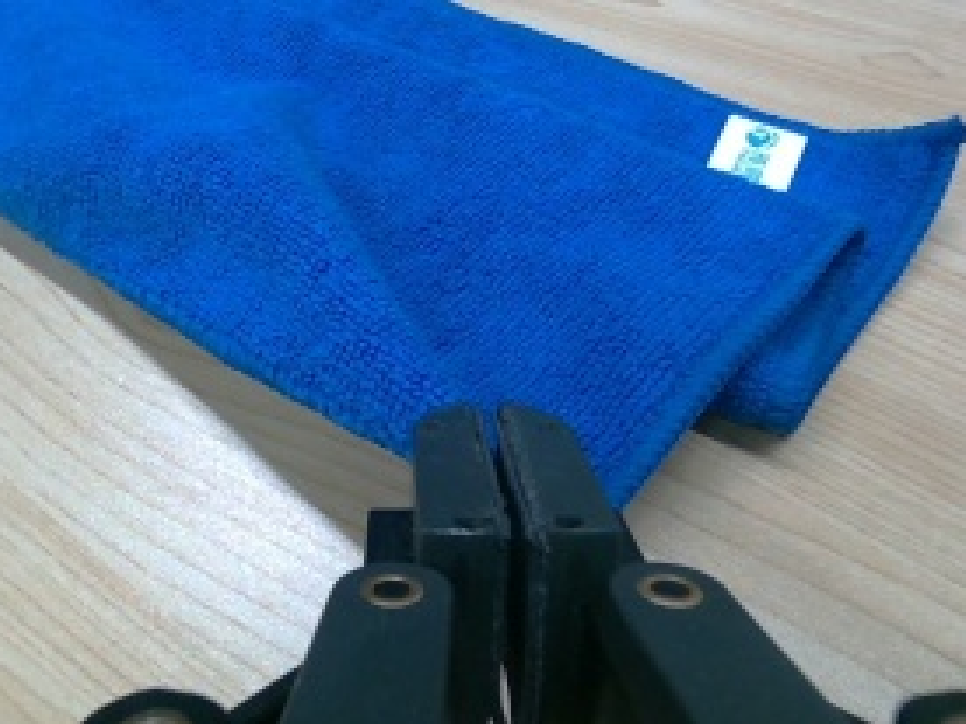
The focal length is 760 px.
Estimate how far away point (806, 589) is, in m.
0.14
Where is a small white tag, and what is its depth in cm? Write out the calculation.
Pixel: (757, 152)
Opposite edges: (720, 139), (796, 165)
Apparent size = √((796 − 720)² + (165 − 139)²) = 80 px
True size ≈ 2.0 cm
Depth = focal length × true size ÷ apparent size = 760 × 2.0 ÷ 80 = 19.0 cm
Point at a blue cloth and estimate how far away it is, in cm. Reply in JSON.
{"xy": [397, 194], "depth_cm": 19.1}
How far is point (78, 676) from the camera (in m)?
0.14
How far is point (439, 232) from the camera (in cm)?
18.3
